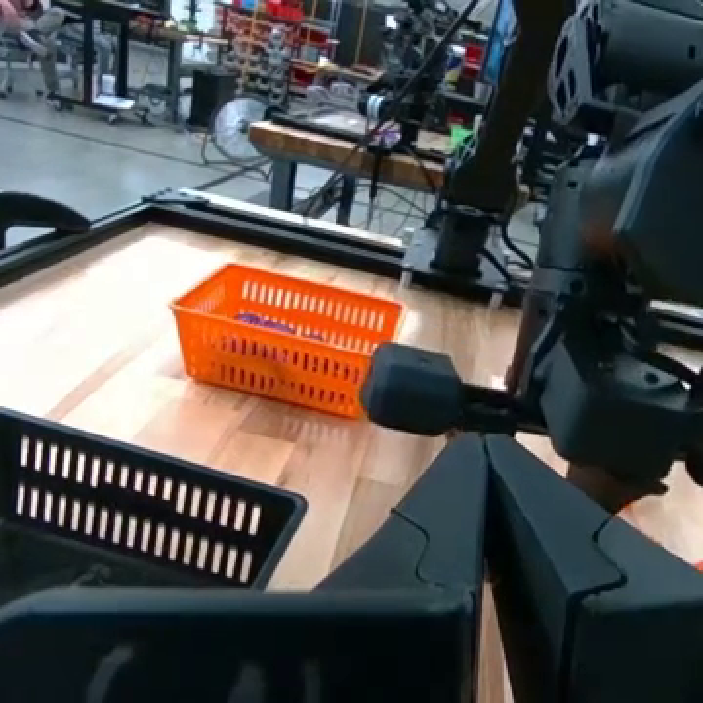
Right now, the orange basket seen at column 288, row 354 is 33.4 cm from the gripper tips.
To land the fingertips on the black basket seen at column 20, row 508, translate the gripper 20.4 cm to the left, 11.1 cm down and 15.4 cm forward.
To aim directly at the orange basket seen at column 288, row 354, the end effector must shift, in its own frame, down.
